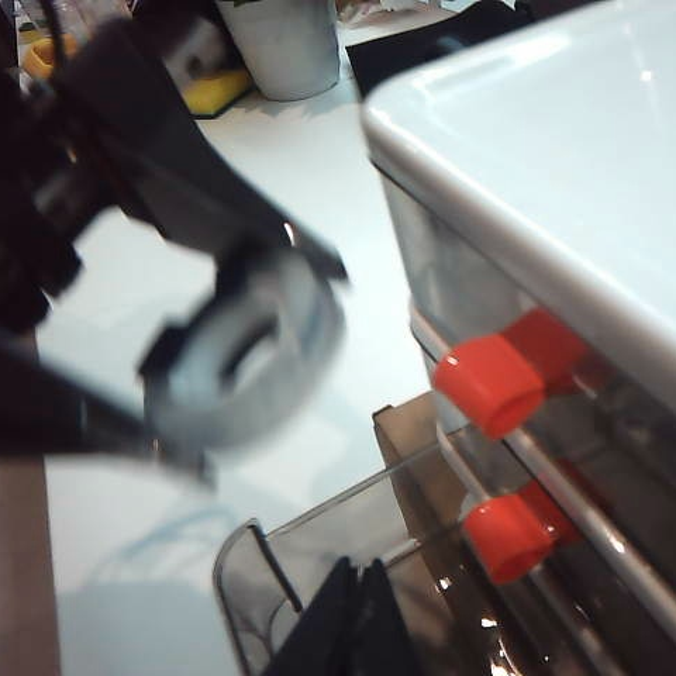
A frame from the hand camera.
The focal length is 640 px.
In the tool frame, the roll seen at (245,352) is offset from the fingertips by 32 mm to the left, 4 mm up and 57 mm forward.
